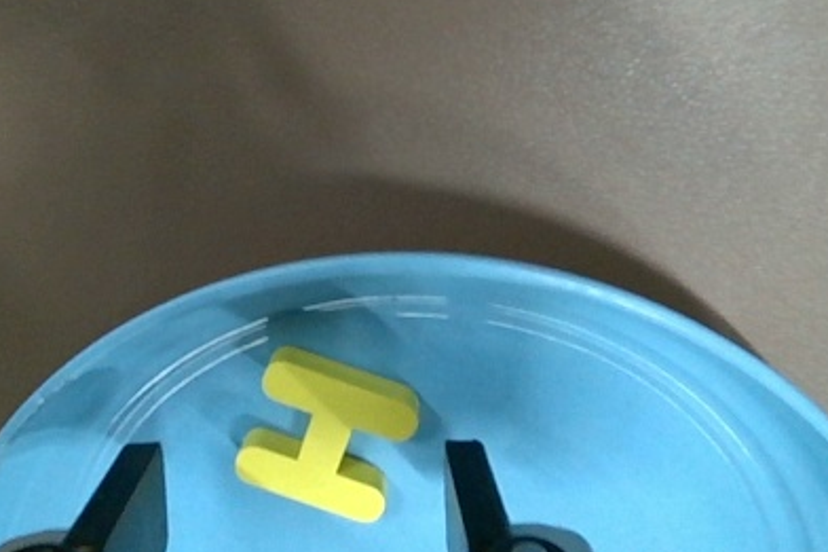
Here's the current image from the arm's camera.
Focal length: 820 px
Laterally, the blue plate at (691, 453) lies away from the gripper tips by 0.078 m to the right.
